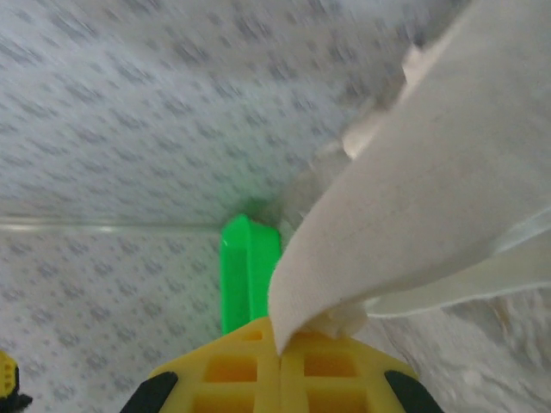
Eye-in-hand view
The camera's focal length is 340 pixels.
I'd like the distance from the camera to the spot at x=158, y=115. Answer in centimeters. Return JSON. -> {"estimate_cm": 54.2}
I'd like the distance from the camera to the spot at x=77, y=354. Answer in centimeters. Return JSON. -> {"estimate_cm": 81.6}
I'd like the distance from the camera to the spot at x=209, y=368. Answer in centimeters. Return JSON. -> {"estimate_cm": 6.9}
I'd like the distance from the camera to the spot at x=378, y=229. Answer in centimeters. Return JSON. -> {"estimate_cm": 7.7}
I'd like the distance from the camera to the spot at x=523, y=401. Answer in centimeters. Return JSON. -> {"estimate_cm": 32.1}
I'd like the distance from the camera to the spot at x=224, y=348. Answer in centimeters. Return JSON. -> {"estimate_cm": 7.3}
